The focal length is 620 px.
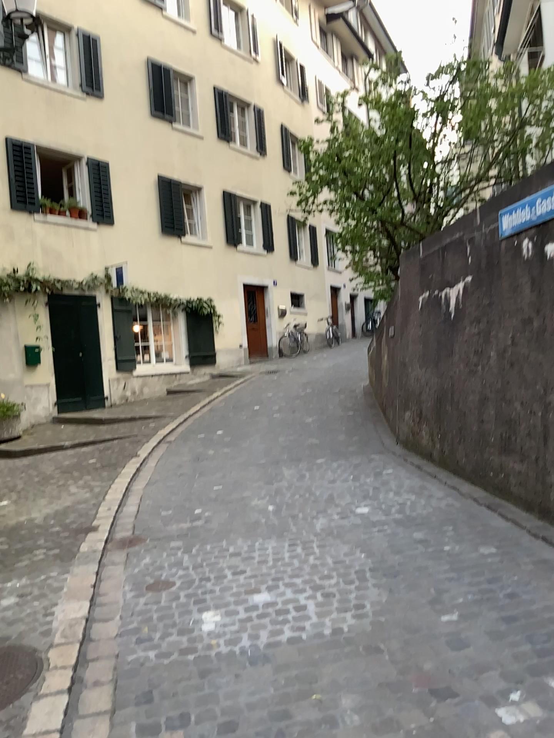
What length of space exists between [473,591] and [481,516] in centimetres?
118

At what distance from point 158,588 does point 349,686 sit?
4.91 feet

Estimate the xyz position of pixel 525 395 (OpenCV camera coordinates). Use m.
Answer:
(1.73, 0.20, 4.32)

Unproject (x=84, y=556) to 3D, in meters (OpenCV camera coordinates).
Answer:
(-1.31, 1.28, 4.15)

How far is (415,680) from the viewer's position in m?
2.42

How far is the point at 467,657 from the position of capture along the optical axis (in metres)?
2.54

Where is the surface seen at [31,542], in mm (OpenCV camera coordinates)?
(-1783, 1268, 4453)

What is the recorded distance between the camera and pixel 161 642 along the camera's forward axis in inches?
115

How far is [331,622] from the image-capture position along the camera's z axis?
2947 millimetres

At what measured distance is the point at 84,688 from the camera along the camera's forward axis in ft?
8.50

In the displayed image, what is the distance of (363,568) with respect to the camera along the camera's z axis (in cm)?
356

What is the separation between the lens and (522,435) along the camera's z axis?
14.2 ft

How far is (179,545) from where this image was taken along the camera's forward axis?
425 centimetres

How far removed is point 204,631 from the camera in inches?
118
